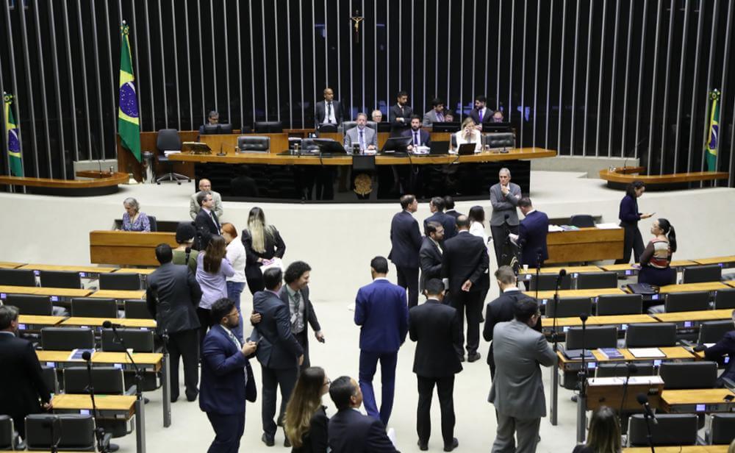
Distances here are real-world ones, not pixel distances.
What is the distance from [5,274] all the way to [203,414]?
3449 mm

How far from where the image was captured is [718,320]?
7.46m

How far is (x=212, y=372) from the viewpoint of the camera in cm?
523

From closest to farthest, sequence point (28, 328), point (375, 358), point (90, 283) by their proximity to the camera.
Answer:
1. point (375, 358)
2. point (28, 328)
3. point (90, 283)

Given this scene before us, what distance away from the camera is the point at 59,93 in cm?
1474

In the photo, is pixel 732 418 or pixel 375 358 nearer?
pixel 732 418

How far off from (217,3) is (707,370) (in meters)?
12.8

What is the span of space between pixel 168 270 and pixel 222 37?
1045cm

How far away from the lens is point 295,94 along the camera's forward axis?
16.9m

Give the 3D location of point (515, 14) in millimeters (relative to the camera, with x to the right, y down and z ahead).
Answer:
(2992, -4285, 16453)

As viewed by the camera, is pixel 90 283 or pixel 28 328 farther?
pixel 90 283

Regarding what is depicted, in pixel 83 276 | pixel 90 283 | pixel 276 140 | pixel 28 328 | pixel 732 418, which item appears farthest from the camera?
pixel 276 140

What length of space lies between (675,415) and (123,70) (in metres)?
11.4

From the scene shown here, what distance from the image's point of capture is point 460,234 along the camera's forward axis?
7910 mm

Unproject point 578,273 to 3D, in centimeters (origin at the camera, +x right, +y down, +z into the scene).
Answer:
(229, 52, 887)

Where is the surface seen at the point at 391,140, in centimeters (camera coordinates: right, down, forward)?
(34, -123, 1164)

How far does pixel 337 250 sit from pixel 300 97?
6.88 m

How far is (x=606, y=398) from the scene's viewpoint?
5973 mm

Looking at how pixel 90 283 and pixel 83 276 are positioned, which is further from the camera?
pixel 90 283

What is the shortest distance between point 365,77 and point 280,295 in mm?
11527

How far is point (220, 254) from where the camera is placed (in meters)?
7.26

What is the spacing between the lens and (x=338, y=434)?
4.10 m

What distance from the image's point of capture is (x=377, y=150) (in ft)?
40.2
